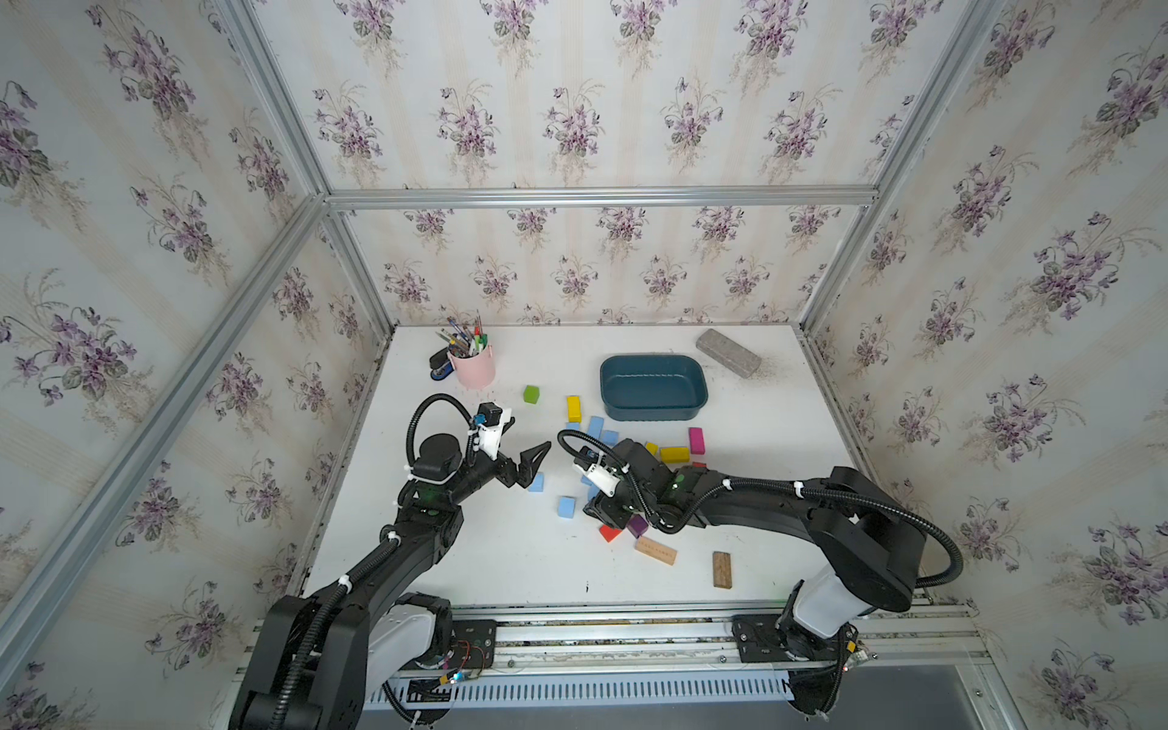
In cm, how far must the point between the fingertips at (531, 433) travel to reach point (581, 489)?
19.0
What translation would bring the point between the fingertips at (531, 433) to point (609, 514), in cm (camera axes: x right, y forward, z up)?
13.9, -5.5, -13.1
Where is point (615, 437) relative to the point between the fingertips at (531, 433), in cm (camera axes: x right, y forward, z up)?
16.7, 18.9, -3.6
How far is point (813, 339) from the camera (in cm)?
126.3
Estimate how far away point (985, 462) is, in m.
0.753
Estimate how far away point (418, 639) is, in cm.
60.3
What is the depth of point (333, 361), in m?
1.010
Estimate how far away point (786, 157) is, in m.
0.935
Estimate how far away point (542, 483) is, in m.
0.925
